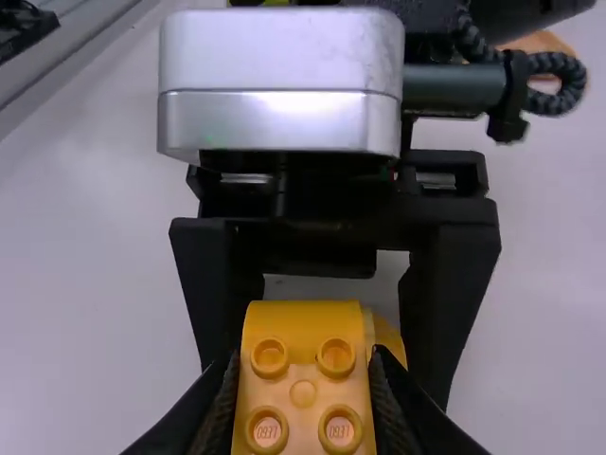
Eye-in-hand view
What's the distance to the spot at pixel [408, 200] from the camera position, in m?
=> roughly 0.113 m
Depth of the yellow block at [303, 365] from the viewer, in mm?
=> roughly 90 mm
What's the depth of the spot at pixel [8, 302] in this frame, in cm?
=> roughly 18.0 cm
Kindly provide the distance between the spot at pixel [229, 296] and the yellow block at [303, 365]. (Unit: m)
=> roughly 0.036 m
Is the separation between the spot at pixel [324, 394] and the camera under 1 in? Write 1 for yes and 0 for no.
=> 0
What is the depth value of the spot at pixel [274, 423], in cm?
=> roughly 8.3 cm
